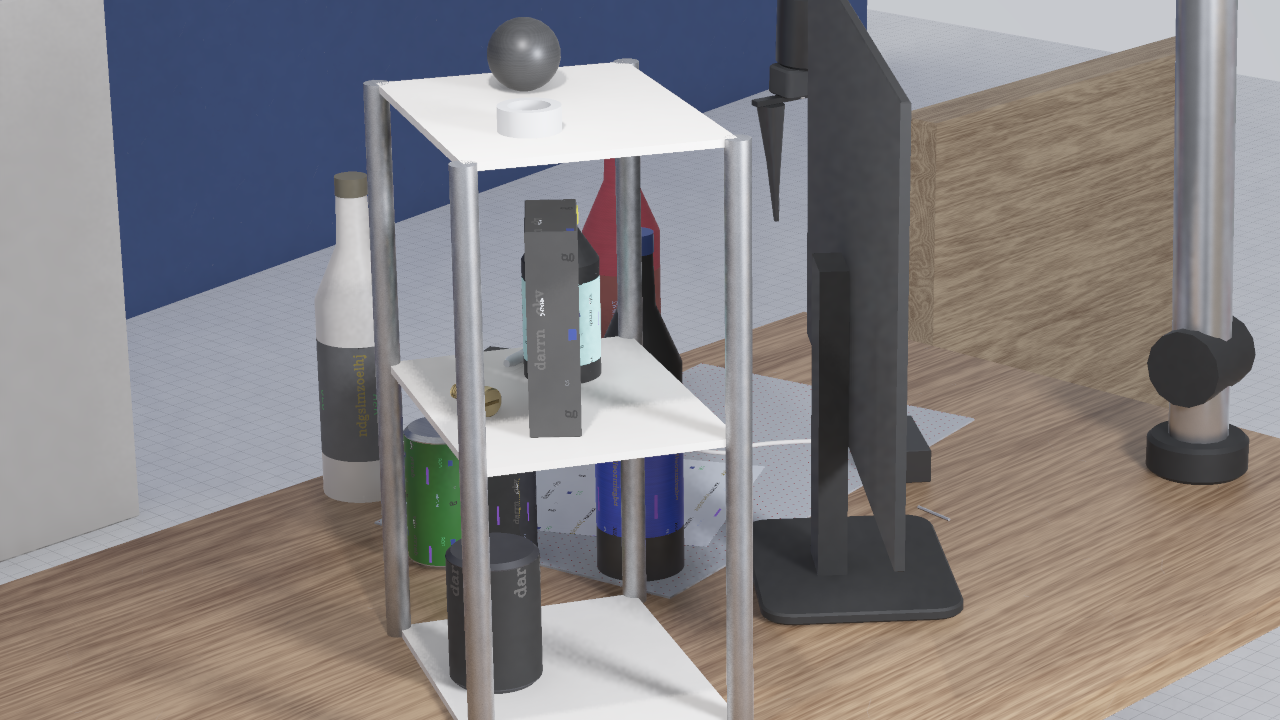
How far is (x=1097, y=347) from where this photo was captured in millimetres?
4607

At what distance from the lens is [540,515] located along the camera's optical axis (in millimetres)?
2784

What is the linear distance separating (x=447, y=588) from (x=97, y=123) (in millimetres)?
2410

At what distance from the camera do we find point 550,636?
251.4 centimetres

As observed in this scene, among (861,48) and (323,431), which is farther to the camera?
(323,431)

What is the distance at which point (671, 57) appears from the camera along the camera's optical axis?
721.6cm

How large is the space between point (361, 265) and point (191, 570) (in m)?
0.318

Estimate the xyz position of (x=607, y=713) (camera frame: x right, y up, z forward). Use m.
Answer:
(-0.025, -0.273, 2.372)

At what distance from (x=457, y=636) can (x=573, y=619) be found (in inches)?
6.66

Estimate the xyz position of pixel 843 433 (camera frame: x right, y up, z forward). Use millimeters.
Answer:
(171, -62, 2575)

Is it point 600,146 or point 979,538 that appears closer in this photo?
point 600,146

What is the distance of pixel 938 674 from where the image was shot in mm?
2447

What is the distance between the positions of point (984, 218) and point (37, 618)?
2058 millimetres

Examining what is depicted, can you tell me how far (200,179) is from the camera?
596.8cm

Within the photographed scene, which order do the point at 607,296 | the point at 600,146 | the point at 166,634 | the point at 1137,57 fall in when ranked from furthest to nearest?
the point at 1137,57, the point at 607,296, the point at 166,634, the point at 600,146

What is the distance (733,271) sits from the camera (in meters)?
2.235

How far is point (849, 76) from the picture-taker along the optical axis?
98.48 inches
